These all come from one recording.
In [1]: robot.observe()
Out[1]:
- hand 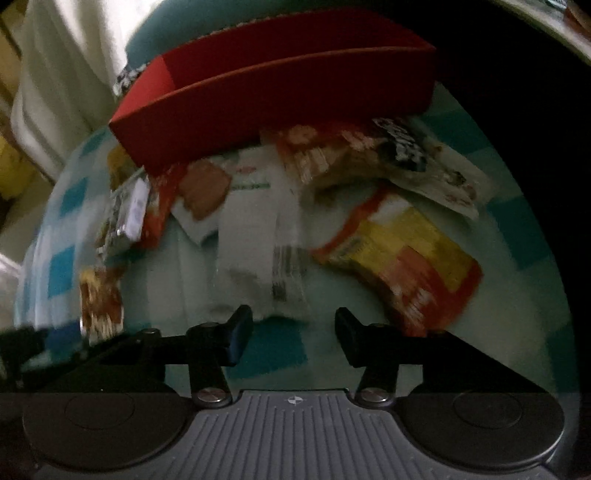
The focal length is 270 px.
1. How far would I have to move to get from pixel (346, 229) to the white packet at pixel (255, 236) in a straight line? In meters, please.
0.057
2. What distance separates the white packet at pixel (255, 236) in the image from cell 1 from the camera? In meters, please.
0.168
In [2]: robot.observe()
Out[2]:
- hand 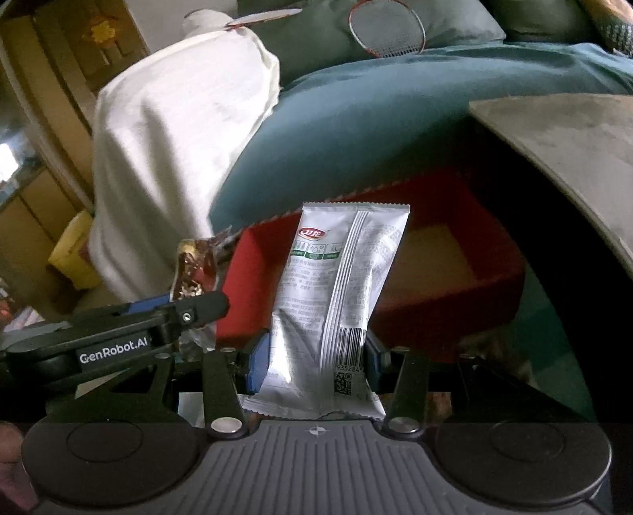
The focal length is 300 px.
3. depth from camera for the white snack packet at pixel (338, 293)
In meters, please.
0.131
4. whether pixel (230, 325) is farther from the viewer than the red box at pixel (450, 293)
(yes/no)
yes
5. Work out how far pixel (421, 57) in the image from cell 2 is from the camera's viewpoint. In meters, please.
0.540
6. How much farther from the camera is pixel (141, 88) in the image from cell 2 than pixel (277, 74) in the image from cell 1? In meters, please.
0.126
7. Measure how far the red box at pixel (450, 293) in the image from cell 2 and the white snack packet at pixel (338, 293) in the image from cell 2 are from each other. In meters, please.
0.115
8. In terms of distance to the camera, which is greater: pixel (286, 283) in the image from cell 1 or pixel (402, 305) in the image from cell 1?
pixel (286, 283) in the image from cell 1
